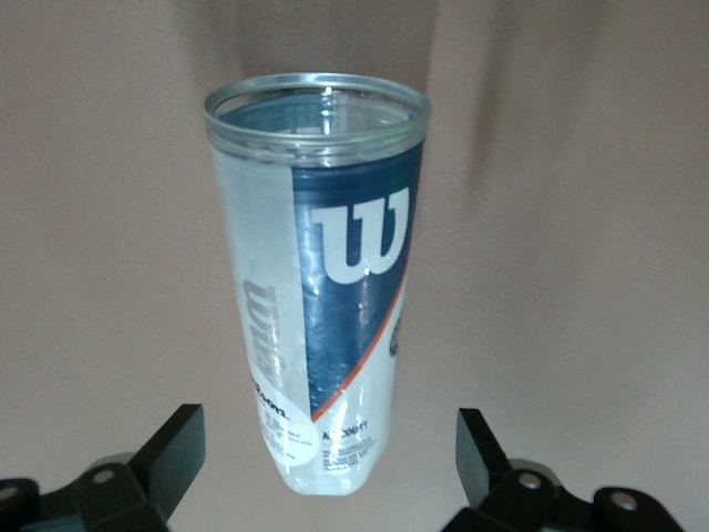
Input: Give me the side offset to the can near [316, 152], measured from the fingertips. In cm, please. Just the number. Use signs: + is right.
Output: -0.1
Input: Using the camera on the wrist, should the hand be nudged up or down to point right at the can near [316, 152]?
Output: up
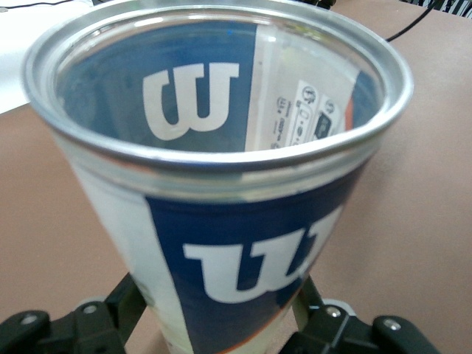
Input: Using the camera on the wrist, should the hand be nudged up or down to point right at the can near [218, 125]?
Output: up
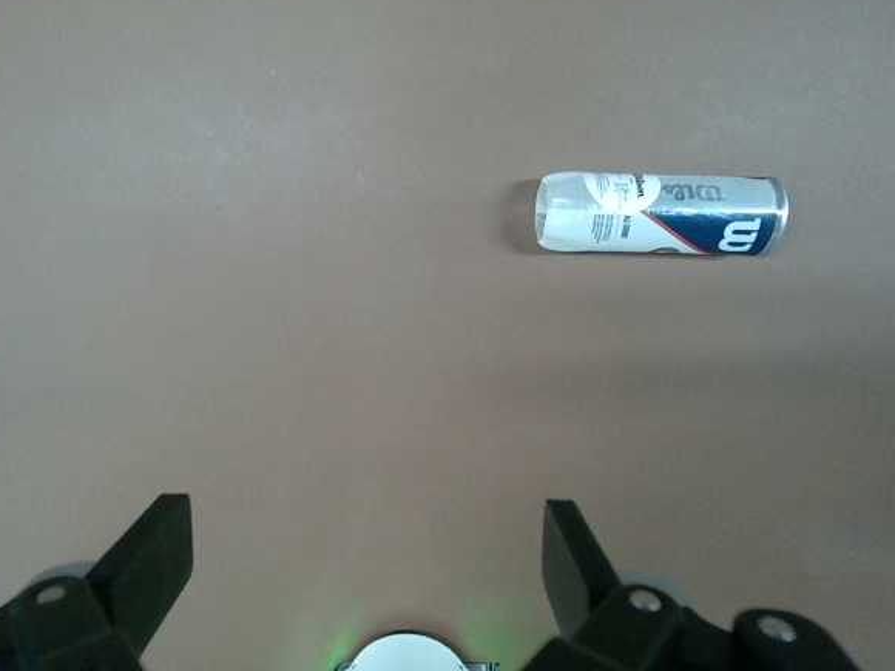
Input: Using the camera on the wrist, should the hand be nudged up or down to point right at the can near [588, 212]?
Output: up
